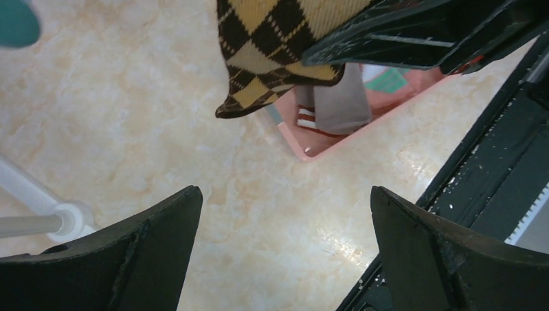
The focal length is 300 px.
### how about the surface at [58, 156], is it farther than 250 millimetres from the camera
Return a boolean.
True

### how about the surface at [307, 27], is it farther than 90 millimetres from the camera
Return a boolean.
True

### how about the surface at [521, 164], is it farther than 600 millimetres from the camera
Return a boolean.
False

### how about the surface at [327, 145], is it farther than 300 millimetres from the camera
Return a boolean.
True

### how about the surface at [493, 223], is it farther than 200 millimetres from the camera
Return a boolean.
True

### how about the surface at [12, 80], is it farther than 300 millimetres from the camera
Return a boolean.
True

